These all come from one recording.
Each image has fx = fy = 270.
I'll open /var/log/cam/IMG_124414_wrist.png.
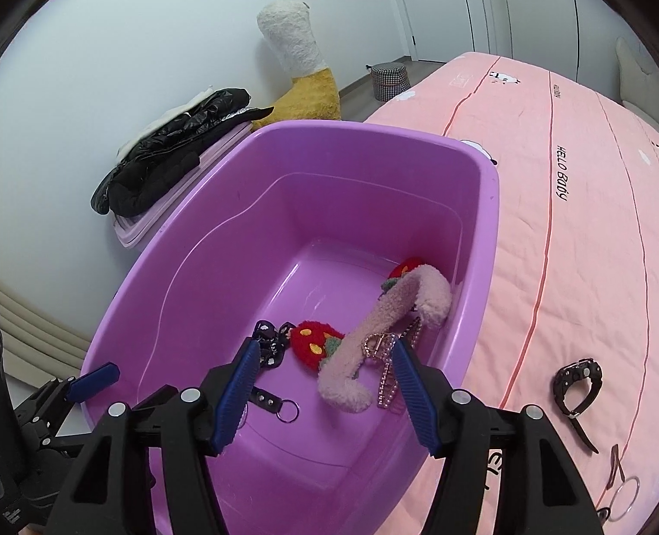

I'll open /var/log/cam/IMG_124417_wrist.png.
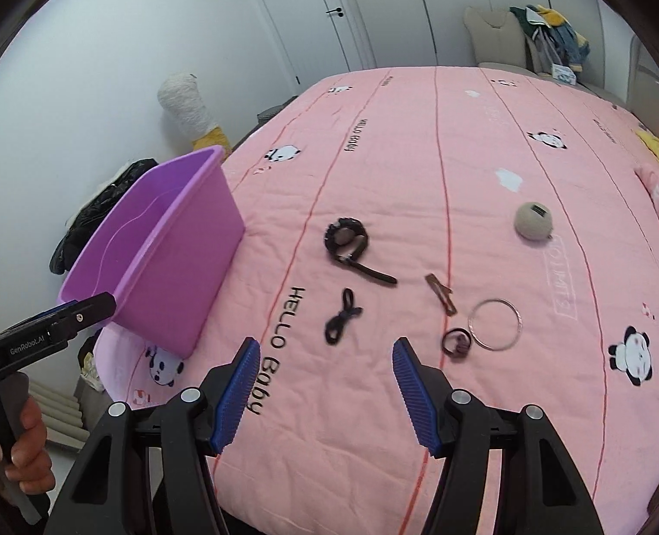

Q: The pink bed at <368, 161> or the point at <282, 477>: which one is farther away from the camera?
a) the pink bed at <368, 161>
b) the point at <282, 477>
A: a
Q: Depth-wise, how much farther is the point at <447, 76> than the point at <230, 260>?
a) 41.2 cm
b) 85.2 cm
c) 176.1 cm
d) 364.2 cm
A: a
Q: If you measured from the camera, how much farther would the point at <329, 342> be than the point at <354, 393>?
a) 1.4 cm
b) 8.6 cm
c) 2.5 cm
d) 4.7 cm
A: d
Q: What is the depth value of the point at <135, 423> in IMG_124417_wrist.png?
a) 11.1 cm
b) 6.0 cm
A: b
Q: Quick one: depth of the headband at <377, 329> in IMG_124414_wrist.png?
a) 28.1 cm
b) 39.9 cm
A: a
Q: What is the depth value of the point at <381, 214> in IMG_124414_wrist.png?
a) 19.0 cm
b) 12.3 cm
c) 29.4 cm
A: c
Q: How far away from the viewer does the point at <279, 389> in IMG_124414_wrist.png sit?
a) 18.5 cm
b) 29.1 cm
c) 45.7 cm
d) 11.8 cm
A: b
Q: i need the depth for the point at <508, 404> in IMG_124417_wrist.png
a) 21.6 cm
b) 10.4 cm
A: a
